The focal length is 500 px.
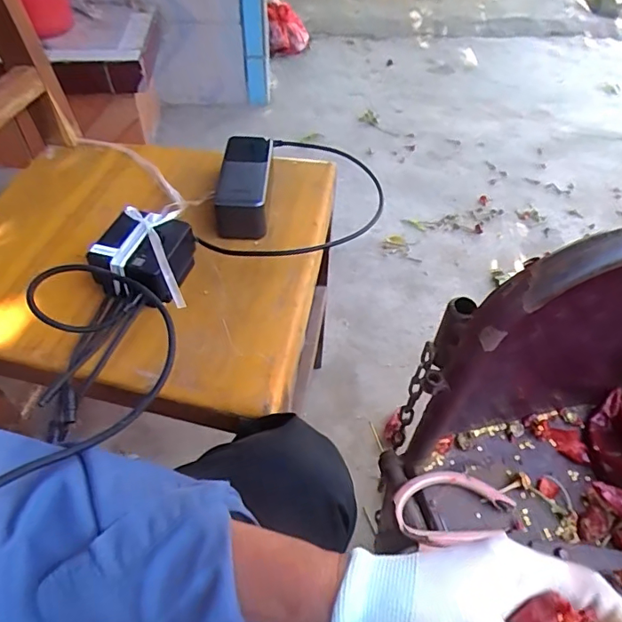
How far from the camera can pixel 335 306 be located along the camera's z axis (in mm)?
1035

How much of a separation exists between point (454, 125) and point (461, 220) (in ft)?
1.46

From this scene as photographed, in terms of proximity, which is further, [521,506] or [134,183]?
[134,183]

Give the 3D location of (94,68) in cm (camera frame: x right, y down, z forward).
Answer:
(-49.4, -55.2, 113.1)

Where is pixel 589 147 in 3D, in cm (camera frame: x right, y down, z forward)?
(85.0, -50.0, 151.2)

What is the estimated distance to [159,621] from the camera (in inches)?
10.85

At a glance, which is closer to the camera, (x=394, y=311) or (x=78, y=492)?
(x=78, y=492)

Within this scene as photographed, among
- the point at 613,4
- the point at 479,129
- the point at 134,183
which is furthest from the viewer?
the point at 613,4

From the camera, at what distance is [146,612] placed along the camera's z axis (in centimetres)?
27.9

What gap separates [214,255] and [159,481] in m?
0.26

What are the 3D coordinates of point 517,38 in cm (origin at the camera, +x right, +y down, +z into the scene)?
(77.0, -101.5, 184.7)

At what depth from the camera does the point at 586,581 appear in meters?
0.24

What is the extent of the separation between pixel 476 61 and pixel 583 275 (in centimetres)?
182.2

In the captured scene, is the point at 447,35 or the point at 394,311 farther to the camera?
the point at 447,35

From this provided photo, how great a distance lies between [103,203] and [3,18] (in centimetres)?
31.1

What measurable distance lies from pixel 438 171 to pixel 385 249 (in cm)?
36.2

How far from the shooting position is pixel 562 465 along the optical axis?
404 mm

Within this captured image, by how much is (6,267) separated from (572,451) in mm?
563

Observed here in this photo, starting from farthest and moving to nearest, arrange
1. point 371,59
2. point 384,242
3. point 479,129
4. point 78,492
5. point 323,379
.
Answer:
1. point 371,59
2. point 479,129
3. point 384,242
4. point 323,379
5. point 78,492

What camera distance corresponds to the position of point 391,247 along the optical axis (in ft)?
3.86

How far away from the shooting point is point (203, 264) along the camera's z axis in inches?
20.33

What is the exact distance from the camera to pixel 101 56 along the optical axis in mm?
1100

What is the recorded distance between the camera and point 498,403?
0.43 m
